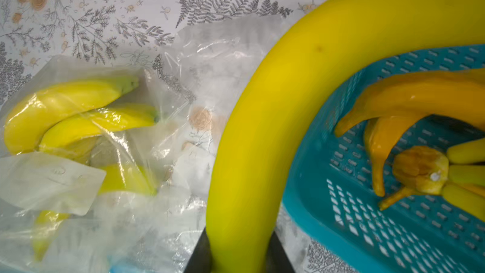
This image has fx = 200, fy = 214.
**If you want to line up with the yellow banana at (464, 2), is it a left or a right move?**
right

